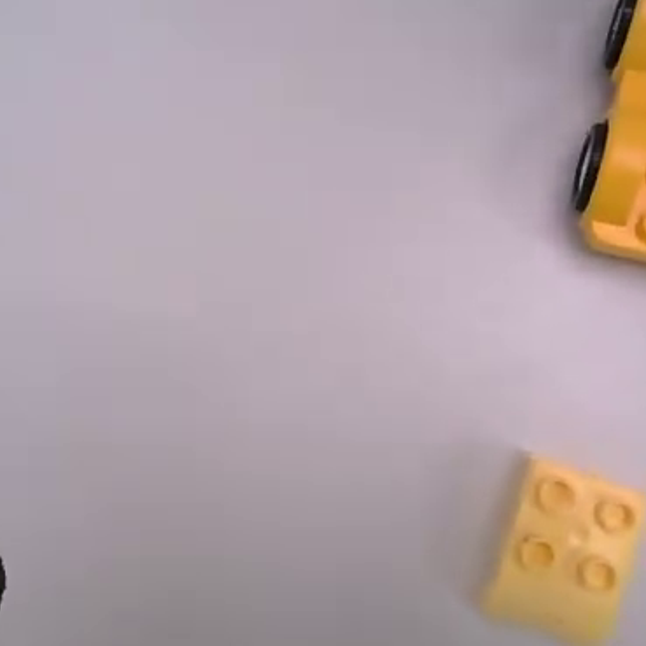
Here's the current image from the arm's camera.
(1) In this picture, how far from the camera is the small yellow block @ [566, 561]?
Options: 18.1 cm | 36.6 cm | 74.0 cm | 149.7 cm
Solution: 18.1 cm
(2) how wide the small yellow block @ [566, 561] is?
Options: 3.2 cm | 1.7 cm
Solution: 3.2 cm
